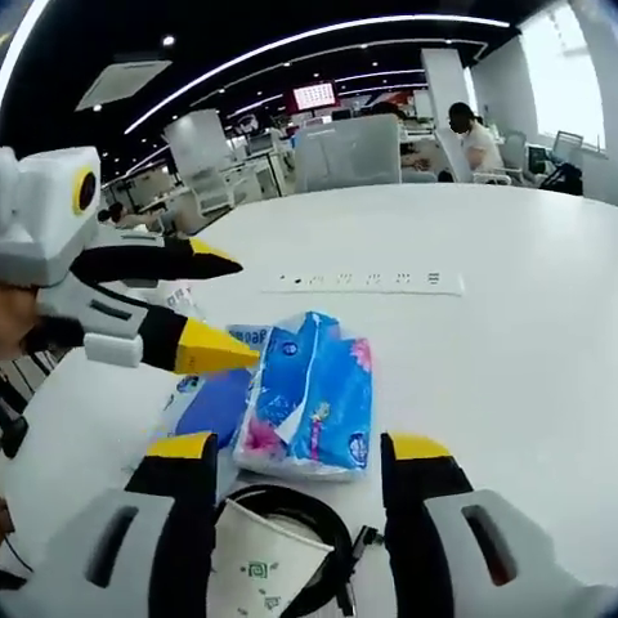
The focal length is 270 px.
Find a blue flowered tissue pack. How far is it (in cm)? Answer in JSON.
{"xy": [305, 424], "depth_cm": 17.7}
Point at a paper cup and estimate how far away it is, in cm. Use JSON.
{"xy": [254, 543], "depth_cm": 14.5}
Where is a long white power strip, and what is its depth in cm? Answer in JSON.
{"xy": [406, 282], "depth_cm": 35.3}
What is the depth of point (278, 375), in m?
0.221
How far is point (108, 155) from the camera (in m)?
4.279
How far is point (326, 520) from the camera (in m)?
0.145
